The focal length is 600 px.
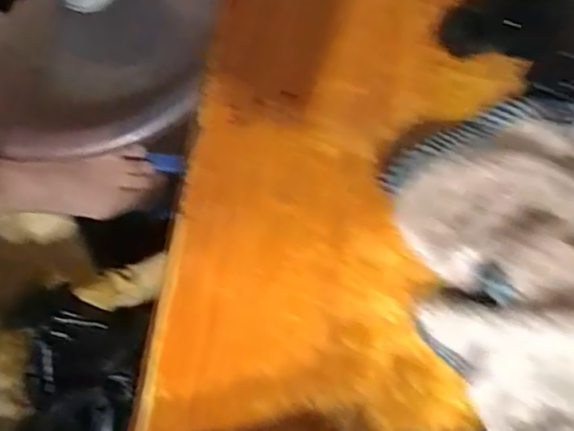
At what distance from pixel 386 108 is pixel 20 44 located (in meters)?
0.471

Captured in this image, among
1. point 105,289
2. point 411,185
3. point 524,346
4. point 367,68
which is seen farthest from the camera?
point 105,289

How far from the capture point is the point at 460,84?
24.0cm

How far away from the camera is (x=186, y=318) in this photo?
0.211 m

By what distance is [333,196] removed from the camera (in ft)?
0.739

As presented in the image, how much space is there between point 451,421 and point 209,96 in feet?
0.482

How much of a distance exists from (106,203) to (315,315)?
0.336 metres

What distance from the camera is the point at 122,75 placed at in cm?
59.4

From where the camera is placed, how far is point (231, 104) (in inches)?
9.08

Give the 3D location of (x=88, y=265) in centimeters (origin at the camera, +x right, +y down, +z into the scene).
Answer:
(-18.8, 4.8, 55.3)

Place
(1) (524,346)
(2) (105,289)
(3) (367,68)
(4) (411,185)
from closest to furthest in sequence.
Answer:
(1) (524,346), (4) (411,185), (3) (367,68), (2) (105,289)

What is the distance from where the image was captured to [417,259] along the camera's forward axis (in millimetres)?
222

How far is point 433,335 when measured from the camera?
0.679 feet

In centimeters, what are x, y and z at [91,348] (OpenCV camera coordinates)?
(-20.0, 13.6, 59.9)

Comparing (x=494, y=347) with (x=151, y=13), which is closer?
(x=494, y=347)

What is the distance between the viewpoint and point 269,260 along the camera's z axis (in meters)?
0.218

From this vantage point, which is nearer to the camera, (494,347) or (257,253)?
(494,347)

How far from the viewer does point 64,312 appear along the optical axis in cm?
59.8

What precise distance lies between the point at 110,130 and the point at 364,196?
1.010 feet

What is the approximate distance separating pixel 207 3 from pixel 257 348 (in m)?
0.466

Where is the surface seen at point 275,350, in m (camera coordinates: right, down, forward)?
(-0.004, 0.048, 0.211)

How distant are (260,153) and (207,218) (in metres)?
0.033
